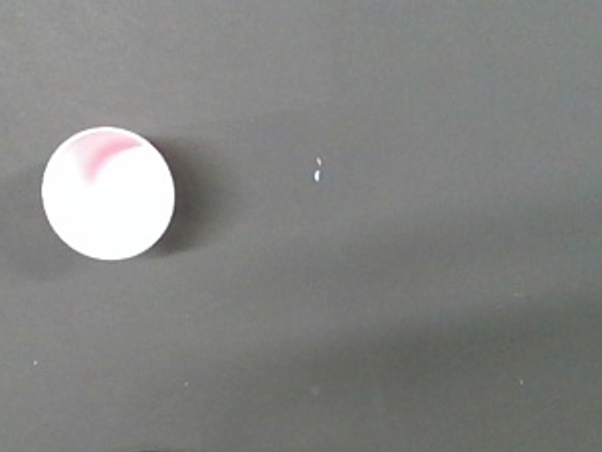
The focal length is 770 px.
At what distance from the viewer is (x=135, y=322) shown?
532mm

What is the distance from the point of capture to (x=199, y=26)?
19.68 inches

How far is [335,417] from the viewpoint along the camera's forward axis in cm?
55.9

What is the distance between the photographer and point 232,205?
52.4cm

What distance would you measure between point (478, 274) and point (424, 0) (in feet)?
0.61

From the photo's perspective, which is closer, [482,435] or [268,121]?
[268,121]

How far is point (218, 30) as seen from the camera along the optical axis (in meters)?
0.50

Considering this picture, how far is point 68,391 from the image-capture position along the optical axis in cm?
53.6

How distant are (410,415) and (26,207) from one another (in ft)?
1.02

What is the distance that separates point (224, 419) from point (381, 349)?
0.12 m

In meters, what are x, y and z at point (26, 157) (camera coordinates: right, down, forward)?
(-0.185, -0.046, 0.503)

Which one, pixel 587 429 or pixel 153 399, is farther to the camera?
pixel 587 429

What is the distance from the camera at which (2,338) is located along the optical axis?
0.52 m

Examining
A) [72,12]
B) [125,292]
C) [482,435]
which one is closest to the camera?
[72,12]

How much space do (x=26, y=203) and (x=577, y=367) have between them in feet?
1.33

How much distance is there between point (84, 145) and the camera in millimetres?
465

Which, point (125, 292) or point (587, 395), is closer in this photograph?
point (125, 292)

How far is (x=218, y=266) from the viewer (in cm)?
53.1

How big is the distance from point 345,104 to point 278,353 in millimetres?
178

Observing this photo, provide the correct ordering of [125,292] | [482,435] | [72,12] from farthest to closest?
[482,435], [125,292], [72,12]

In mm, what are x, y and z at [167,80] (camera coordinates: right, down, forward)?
(-88, -95, 504)

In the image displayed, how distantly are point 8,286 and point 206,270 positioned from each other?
140 millimetres

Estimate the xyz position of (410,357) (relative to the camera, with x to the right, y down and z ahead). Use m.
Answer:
(0.077, 0.095, 0.556)
